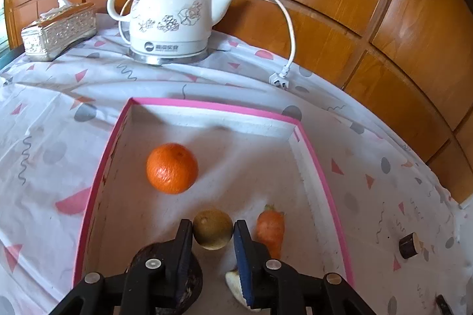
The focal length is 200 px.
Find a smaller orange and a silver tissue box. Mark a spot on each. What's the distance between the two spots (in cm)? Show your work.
Smaller orange: pixel (172, 168), depth ~ 13.7 cm
Silver tissue box: pixel (77, 28), depth ~ 29.5 cm
Difference in the image plane ~ 42.9 cm
Depth difference = 29.5 - 13.7 = 15.8 cm
Straight-line distance = sqrt(difference in the image plane**2 + depth difference**2) = sqrt(42.9**2 + 15.8**2) = 45.7 cm
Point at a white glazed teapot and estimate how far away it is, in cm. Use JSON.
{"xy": [174, 13], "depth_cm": 22.8}
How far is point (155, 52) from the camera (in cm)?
28.0
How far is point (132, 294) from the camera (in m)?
0.06
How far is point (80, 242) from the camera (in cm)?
9.7
